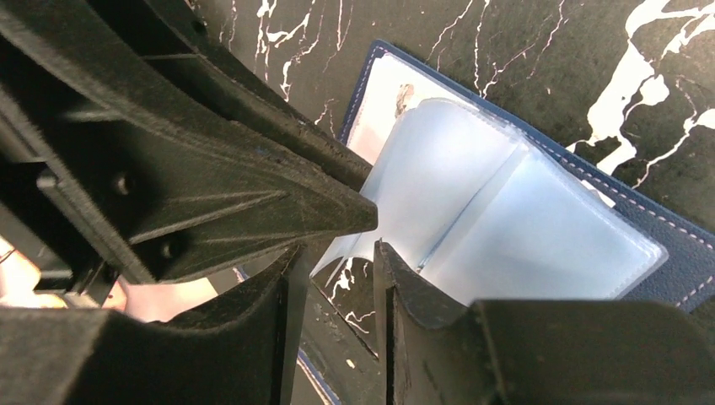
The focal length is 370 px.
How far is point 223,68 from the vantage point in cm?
11.2

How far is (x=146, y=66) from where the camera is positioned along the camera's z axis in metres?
0.089

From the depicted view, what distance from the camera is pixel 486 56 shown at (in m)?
0.147

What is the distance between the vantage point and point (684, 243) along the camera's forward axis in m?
0.115

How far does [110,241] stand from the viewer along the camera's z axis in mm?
105

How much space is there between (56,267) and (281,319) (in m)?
0.068

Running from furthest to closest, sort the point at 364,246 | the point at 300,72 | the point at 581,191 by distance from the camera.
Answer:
the point at 300,72 → the point at 364,246 → the point at 581,191

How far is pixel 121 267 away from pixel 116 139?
4.2 cm

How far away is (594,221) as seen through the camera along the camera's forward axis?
108mm

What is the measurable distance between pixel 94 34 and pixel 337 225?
0.084m

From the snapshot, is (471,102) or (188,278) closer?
(188,278)

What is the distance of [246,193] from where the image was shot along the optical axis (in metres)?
0.116

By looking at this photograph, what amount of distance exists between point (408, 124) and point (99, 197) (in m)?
0.092

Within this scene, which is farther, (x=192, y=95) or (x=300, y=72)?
(x=300, y=72)

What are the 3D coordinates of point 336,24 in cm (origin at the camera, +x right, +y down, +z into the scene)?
(-1.1, -9.8, 19.7)

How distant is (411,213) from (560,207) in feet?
0.187

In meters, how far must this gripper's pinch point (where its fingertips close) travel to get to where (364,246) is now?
0.042

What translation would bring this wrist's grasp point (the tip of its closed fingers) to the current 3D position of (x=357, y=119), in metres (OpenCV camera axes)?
(0.007, -0.061, 0.035)

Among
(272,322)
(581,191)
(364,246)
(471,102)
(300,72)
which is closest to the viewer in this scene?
(272,322)

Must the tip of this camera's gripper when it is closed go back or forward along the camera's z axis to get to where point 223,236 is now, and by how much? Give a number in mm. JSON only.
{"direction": "back", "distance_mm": 20}

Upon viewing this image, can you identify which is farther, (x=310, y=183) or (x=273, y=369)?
(x=310, y=183)

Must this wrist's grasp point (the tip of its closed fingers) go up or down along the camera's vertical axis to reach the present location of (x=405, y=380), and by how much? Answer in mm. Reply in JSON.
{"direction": "down", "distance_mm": 17}

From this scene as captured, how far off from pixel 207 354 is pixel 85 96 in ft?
0.233

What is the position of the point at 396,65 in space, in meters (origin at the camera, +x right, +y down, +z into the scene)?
(0.017, -0.063, 0.163)

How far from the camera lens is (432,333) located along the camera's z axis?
0.046m

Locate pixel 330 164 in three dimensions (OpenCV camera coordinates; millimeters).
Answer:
(-10, -15, 132)

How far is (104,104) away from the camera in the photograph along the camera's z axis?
0.080m
